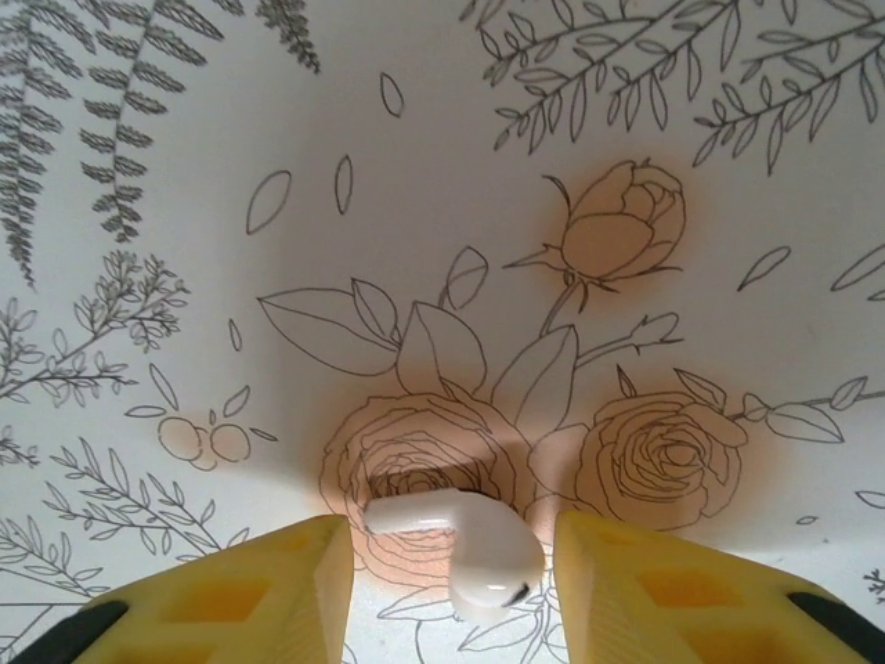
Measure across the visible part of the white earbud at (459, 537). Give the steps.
True span ≈ 2.5 cm
Endpoints: (412, 492), (523, 598)
Span in the image = sqrt((523 - 412)^2 + (598 - 492)^2) = 153 px
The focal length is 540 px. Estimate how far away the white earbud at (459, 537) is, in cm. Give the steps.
Distance = focal length * true span / span in the image = 540 * 2.5 / 153 = 8.8 cm
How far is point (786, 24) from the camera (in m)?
0.071
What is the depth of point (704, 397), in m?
0.086
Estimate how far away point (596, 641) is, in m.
0.071
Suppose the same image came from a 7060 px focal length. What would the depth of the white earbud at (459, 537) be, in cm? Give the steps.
Distance = focal length * true span / span in the image = 7060 * 2.5 / 153 = 115.4 cm
